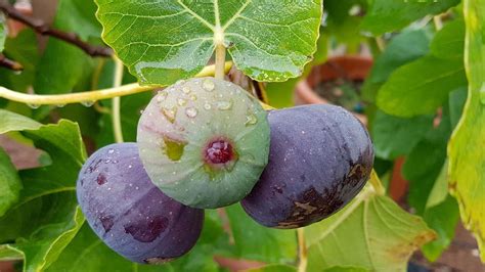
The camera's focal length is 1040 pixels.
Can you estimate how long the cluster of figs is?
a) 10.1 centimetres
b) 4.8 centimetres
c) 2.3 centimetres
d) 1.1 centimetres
a
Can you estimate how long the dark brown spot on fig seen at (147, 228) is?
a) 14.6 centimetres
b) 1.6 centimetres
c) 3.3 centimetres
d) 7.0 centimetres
b
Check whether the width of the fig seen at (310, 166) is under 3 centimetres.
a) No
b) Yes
a
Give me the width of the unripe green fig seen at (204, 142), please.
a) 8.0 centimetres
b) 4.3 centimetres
b
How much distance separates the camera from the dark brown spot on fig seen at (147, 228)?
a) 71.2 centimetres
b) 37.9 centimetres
b
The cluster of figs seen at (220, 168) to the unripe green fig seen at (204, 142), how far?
1.1 centimetres.
